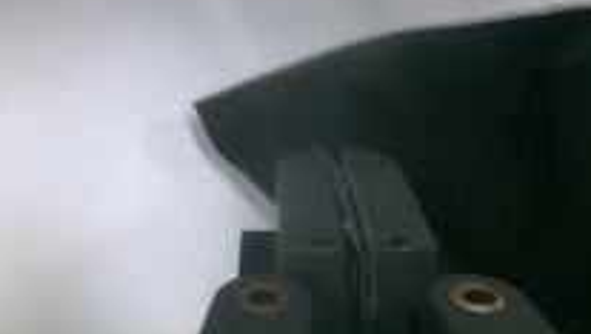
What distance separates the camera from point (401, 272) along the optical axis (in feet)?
0.246

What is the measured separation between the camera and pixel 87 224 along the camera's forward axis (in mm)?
123

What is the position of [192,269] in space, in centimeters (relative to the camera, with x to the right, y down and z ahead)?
(-2.0, 2.0, 11.8)

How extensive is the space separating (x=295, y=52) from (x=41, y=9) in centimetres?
6.4

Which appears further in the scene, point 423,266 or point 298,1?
point 298,1

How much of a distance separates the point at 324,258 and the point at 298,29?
3.18 inches

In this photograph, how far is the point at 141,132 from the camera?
132 millimetres

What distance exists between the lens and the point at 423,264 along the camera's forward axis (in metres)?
0.075

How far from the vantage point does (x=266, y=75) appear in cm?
12.9

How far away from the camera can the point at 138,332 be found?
4.43 inches

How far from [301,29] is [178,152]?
4.2 cm

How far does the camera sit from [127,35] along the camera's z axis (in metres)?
0.145

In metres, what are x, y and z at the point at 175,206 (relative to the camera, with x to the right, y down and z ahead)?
(-0.024, 0.008, 0.124)

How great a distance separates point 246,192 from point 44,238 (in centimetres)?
4.3

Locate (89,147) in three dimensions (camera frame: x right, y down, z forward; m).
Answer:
(-0.044, -0.004, 0.131)

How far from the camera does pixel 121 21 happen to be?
0.147 m

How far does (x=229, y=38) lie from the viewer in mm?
144

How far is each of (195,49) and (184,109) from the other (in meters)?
0.017
